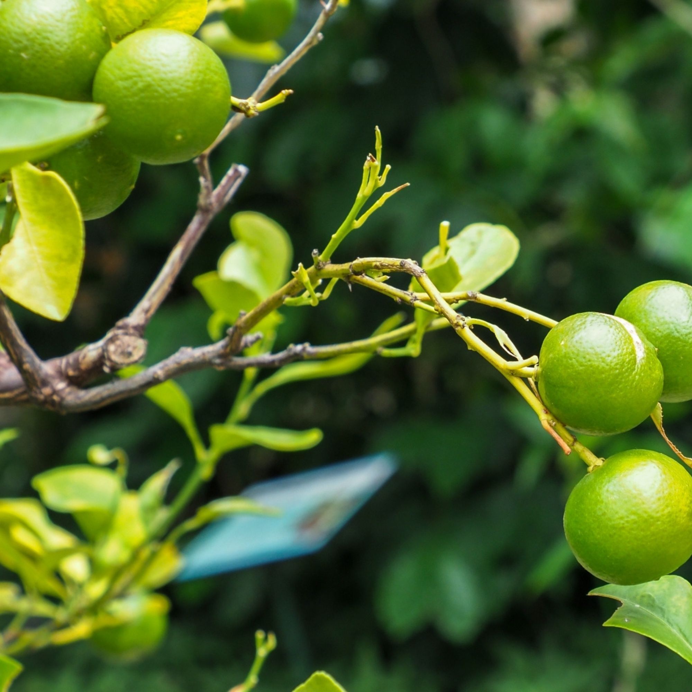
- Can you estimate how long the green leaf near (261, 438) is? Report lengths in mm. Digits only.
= 51
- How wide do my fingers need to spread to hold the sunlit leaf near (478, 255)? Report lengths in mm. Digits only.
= 23
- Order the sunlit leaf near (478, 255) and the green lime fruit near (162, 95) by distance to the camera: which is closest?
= green lime fruit
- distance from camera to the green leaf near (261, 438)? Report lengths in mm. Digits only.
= 512
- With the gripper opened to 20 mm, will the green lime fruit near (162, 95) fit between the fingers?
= No
